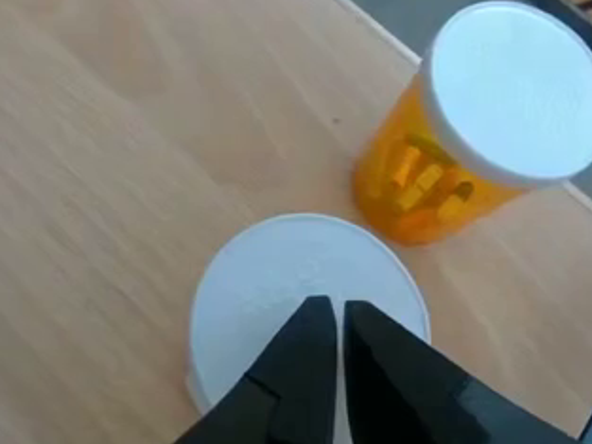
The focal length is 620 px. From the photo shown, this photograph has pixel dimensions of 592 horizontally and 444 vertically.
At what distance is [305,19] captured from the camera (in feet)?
0.682

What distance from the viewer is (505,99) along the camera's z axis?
13.2cm

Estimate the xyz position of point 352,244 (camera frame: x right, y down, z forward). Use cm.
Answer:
(1.1, 0.4, 12.1)

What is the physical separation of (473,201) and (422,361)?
0.077 m

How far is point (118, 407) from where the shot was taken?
160mm

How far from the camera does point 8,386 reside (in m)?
0.156

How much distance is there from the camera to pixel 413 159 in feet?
0.498

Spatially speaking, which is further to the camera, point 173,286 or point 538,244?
point 538,244

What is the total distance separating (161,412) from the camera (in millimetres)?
162

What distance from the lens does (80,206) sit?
173mm

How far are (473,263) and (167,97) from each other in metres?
0.108

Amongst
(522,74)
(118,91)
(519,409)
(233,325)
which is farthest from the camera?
(118,91)

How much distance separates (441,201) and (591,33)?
1609 millimetres

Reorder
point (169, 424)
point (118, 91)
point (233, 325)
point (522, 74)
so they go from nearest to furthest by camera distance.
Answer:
point (233, 325)
point (522, 74)
point (169, 424)
point (118, 91)

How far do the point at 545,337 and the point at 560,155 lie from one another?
0.270 feet

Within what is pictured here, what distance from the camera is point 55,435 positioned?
0.507 ft

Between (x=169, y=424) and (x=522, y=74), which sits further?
(x=169, y=424)

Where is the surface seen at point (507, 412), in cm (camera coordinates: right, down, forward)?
(2.3, 2.1, 6.7)

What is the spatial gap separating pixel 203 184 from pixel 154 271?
0.030 meters

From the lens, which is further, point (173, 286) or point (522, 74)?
point (173, 286)

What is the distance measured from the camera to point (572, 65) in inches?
5.46

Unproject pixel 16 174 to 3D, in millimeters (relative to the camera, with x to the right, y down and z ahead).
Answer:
(-78, -13, 172)

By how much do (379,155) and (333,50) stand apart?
0.052 m
